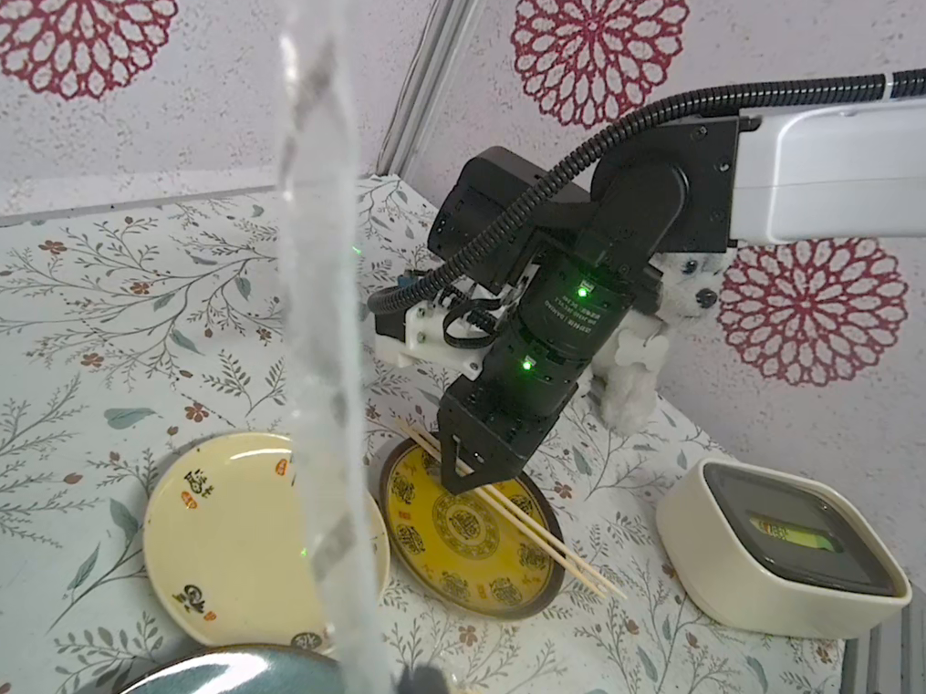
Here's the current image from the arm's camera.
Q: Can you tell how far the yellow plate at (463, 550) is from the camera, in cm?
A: 44.2
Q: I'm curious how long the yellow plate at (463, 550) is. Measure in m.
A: 0.137
